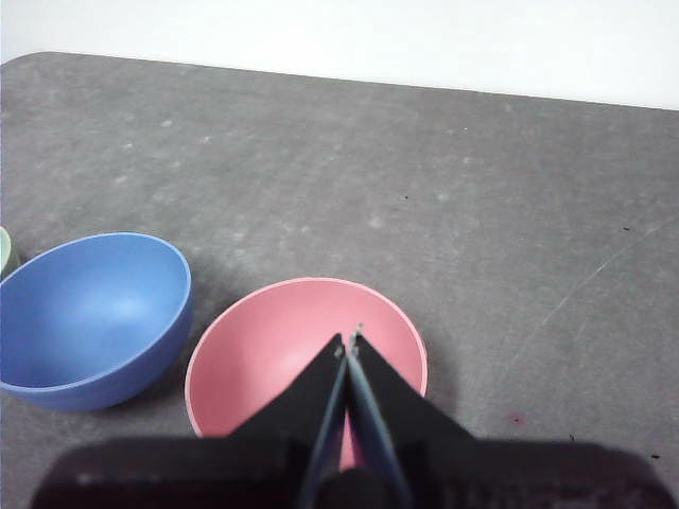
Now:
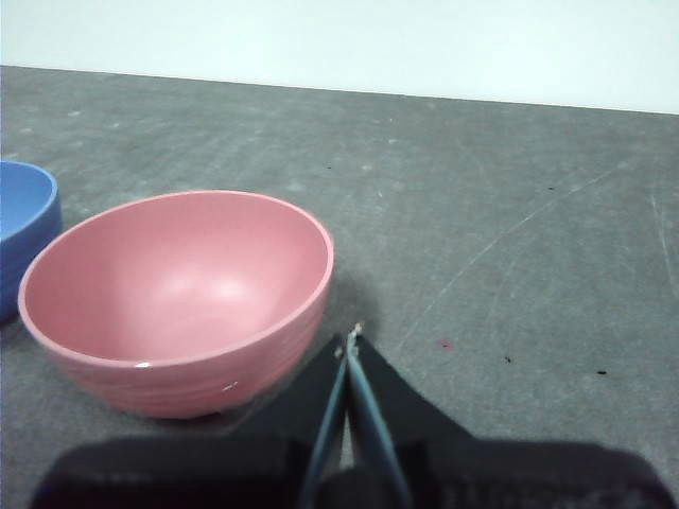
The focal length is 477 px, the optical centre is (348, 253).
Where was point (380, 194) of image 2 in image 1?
[456, 233]
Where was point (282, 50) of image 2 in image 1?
[357, 45]
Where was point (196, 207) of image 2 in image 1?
[304, 290]
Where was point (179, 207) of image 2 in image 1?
[290, 290]
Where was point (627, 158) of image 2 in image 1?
out of view
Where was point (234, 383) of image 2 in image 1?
hidden
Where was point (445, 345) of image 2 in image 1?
[516, 419]
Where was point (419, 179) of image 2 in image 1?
[494, 214]
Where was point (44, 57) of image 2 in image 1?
[127, 47]
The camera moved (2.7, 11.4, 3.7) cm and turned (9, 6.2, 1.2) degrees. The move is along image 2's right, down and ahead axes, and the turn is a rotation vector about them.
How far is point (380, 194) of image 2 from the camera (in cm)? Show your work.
Match in image 1: (456, 233)
Lens distortion: small
With the camera's turn undone = (456, 233) rotated by (-9, -6.2, -1.2) degrees = (404, 306)
Disparity in y = 306 - 194 = 112 px
Pixels from centre = 306 - 253 = 53 px
Depth = (focal length * move down - pixels from centre * move ahead) / disparity = (477 * 11.4 - 53 * 3.7) / 112 = (5437.8 - 196.1) / 112 = 5241.7 / 112 = 46.8 cm
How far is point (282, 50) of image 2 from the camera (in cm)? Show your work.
Match in image 1: (357, 45)
Lens distortion: small
With the camera's turn undone = (357, 45) rotated by (-9, -6.2, -1.2) degrees = (303, 129)
Disparity in y = 129 - 50 = 79 px
Pixels from centre = 129 - 253 = -124 px
Depth = (focal length * move down - pixels from centre * move ahead) / disparity = (477 * 11.4 - (-124) * 3.7) / 79 = (5437.8 - (-458.8)) / 79 = 5896.6 / 79 = 74.6 cm
